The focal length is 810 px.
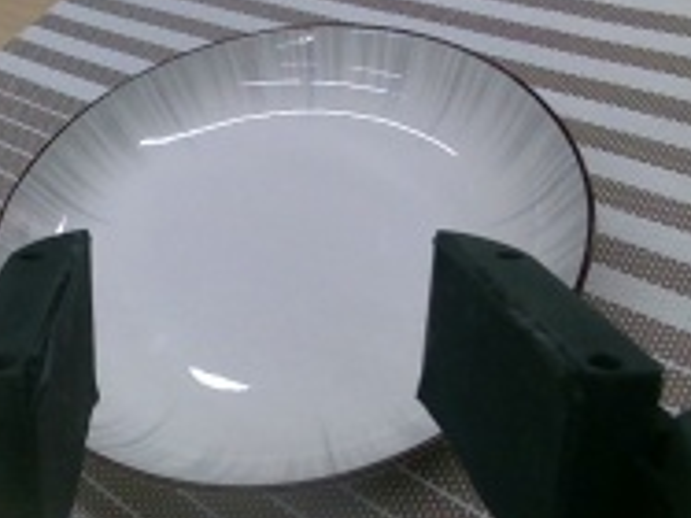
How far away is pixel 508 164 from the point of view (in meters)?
0.261

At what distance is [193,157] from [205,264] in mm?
50

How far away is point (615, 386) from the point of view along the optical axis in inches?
2.99

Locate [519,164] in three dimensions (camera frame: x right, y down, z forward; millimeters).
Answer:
(51, -29, 257)

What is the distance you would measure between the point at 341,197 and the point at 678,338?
0.350 ft

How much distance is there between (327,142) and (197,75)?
0.185 feet

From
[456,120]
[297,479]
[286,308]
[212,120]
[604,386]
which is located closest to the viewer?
[604,386]

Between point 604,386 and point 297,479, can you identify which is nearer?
point 604,386

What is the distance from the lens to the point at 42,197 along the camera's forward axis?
266 mm

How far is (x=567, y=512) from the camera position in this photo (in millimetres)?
80

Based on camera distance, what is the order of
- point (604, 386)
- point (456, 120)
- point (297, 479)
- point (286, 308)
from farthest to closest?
point (456, 120) > point (286, 308) > point (297, 479) > point (604, 386)

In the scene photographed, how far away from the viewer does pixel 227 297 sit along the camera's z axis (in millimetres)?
254

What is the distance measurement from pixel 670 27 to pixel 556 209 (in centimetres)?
12.6

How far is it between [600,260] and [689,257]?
0.077 ft

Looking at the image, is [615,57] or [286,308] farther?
[615,57]

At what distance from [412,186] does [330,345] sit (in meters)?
0.066

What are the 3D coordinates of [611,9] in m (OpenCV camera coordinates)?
(0.101, -0.098, 0.336)

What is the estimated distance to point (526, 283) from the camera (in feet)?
0.303

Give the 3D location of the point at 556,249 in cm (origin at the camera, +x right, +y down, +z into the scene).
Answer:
(5.5, -0.3, 23.3)

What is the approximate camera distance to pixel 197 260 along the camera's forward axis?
265mm

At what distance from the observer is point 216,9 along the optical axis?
374 millimetres

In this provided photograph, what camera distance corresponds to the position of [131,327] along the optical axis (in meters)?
0.249
